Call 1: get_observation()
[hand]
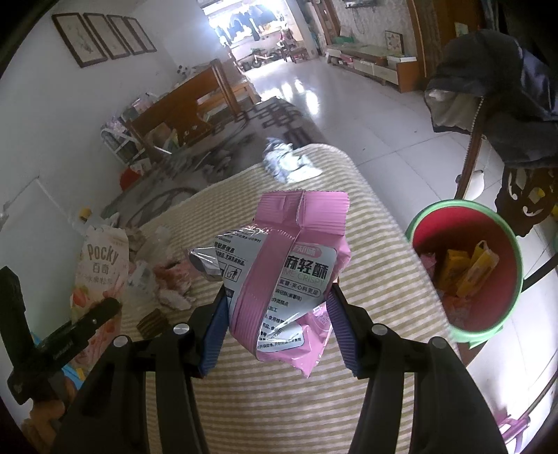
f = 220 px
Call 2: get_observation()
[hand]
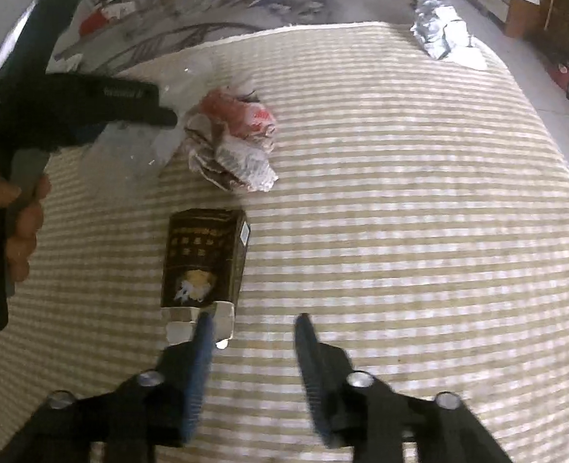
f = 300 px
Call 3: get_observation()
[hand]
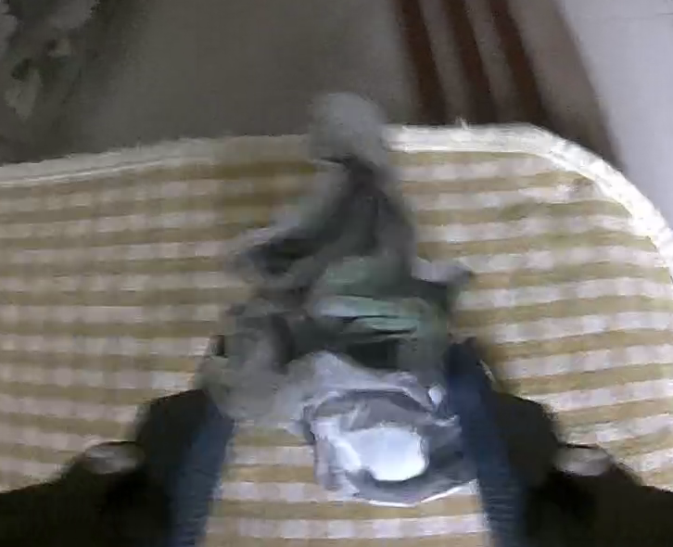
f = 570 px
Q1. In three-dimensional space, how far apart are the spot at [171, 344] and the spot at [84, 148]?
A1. 0.084 m

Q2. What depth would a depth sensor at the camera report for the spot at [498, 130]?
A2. 0.168 m

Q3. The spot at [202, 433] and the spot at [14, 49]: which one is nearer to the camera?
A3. the spot at [202, 433]

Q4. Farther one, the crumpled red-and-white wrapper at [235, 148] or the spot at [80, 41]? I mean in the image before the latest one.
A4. the spot at [80, 41]

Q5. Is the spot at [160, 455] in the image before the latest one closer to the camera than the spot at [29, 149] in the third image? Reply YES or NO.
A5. YES

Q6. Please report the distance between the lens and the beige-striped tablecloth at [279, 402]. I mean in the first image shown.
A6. 0.177 m

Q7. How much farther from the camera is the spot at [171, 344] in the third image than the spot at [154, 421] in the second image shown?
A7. 0.101 m

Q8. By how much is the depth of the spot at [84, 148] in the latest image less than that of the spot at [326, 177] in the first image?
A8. 0.129 m

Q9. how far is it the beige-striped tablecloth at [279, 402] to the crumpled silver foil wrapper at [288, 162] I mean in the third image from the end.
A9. 0.310 m

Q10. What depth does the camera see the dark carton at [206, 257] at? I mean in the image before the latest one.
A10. 0.172 m

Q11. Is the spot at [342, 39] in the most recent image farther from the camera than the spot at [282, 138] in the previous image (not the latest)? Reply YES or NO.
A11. NO

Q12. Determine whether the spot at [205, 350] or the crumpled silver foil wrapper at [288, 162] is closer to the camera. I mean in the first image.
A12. the spot at [205, 350]

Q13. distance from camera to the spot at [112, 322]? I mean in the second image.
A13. 0.190 m

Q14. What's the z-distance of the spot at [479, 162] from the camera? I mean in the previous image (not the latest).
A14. 0.200 m

